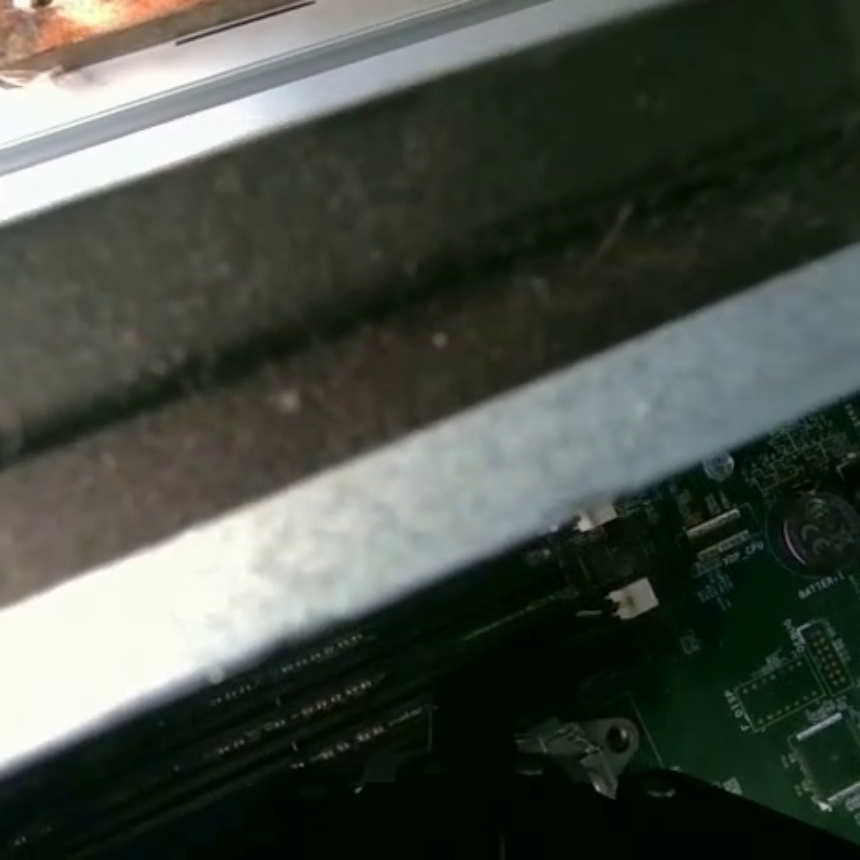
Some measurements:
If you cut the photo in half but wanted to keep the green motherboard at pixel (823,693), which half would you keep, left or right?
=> right
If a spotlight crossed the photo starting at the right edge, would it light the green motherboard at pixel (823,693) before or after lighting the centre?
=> before
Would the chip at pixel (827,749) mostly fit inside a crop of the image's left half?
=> no
